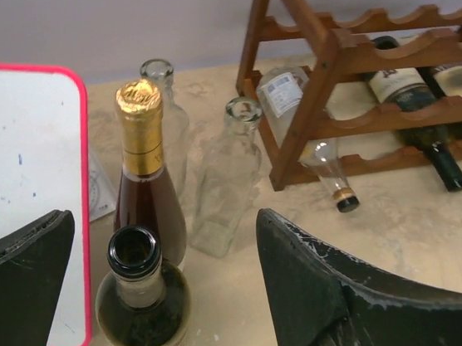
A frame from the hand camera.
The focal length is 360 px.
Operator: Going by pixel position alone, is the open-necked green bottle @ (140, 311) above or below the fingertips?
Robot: Below.
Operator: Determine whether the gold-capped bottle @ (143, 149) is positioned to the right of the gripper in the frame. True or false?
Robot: False.
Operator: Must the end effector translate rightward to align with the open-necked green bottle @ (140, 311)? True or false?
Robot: False.
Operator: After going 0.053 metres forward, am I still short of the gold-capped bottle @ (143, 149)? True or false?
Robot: True.
